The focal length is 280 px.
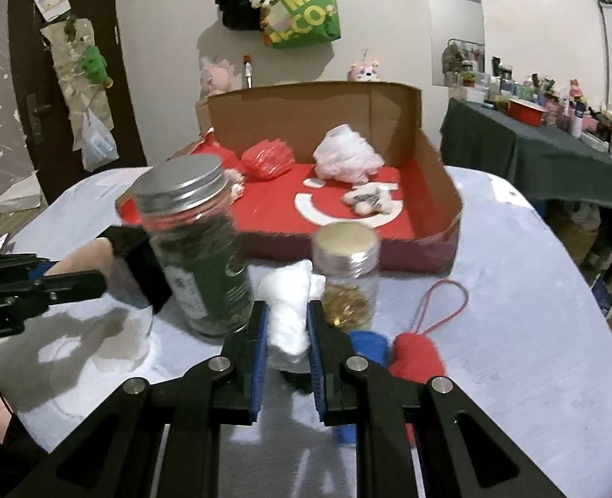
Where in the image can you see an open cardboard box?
(436, 162)

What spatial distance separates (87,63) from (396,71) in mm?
1588

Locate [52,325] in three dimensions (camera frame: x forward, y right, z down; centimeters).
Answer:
(19.5, -26.6, 8.6)

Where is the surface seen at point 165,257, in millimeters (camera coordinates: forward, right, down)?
(148, -81, 6)

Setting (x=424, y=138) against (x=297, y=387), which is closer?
(x=297, y=387)

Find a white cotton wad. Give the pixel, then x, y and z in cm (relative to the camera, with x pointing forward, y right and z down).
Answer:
(287,312), at (11.1, -0.7, 2.6)

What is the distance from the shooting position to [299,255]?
0.247m

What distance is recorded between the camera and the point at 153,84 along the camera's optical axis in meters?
1.275

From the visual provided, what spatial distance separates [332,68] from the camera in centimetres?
113.3

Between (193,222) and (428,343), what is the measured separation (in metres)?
0.154

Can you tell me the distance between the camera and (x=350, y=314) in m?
0.175

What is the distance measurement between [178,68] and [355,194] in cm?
150.2

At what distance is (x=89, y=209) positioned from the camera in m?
0.405

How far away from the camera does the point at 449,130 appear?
115.1 cm

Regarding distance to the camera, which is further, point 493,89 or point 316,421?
point 493,89

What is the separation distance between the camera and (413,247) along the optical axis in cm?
21.1

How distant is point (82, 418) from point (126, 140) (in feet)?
5.803

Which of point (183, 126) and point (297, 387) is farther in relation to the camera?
point (183, 126)

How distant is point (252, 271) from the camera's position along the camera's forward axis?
0.255 m
